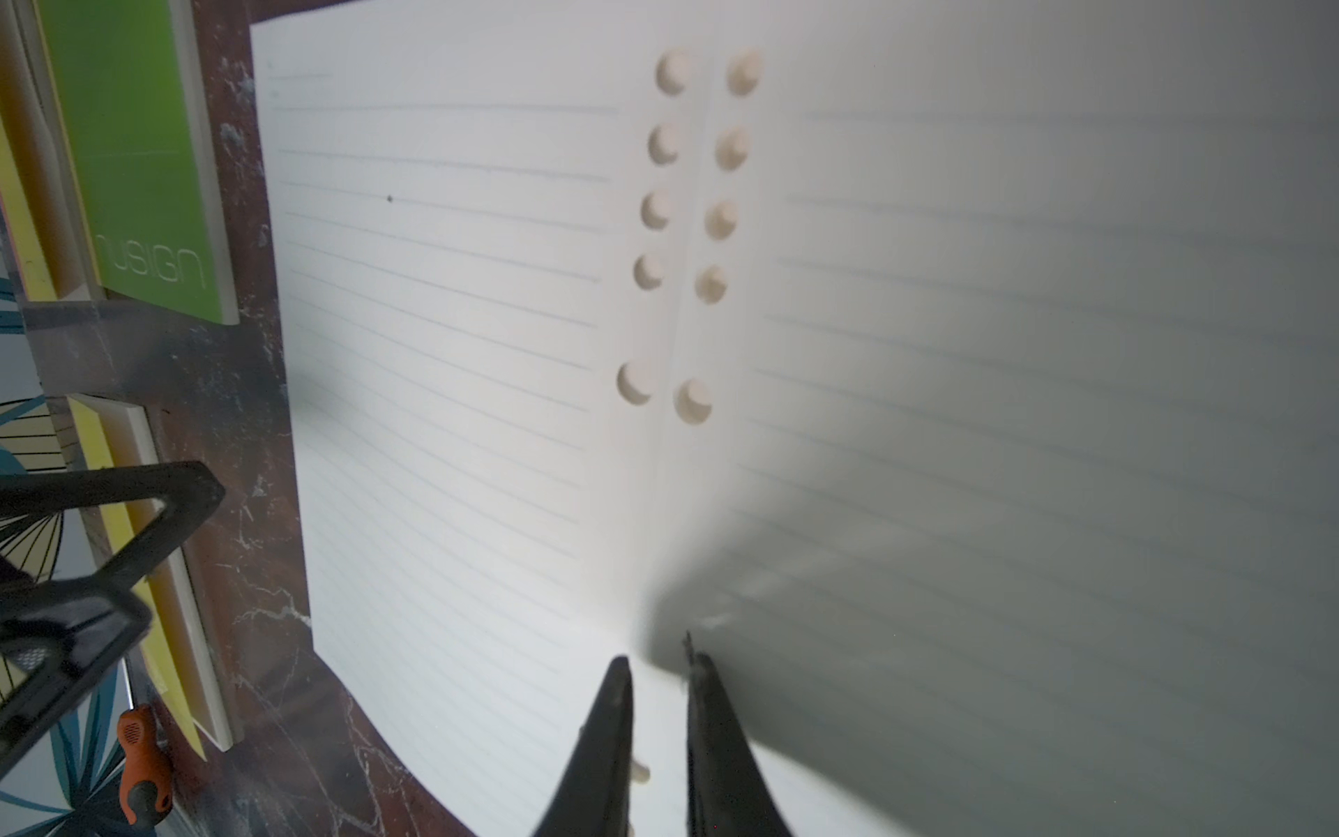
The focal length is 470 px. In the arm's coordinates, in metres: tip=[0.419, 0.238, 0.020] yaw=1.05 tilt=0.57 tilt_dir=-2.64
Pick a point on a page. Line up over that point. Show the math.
Page: pixel (997, 545)
Going straight down, the gripper lands at: (673, 664)
Gap right in the picture ≈ 0.053 m
Gap up in the picture ≈ 0.037 m
Picture right, in the arm's axes = (cos(yaw), sin(yaw)) = (cos(1.05), sin(1.05)) = (0.498, 0.867)
Picture up, in the arm's axes = (-sin(yaw), cos(yaw)) = (-0.867, 0.498)
Move = gap right · picture right + gap up · picture up = 0.053 · (0.498, 0.867) + 0.037 · (-0.867, 0.498) = (-0.006, 0.064) m
New position = tip + move = (0.419, 0.238) + (-0.006, 0.064) = (0.413, 0.302) m
Length of the move = √((-0.006)² + 0.064²) = 0.064 m
Lined up before moving (within 0.02 m)? 0.064 ≥ 0.02, so no
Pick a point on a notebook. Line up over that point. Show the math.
Notebook: pixel (811, 333)
Going straight down, the gripper lands at: (673, 664)
Gap right in the picture ≈ 0.026 m
Gap up in the picture ≈ 0.066 m
Picture right, in the arm's axes = (cos(yaw), sin(yaw)) = (cos(1.05), sin(1.05)) = (0.498, 0.867)
Picture up, in the arm's axes = (-sin(yaw), cos(yaw)) = (-0.867, 0.498)
Move = gap right · picture right + gap up · picture up = 0.026 · (0.498, 0.867) + 0.066 · (-0.867, 0.498) = (-0.044, 0.055) m
New position = tip + move = (0.419, 0.238) + (-0.044, 0.055) = (0.375, 0.293) m
Length of the move = √((-0.044)² + 0.055²) = 0.070 m
Lined up before moving (within 0.02 m)? 0.070 ≥ 0.02, so no
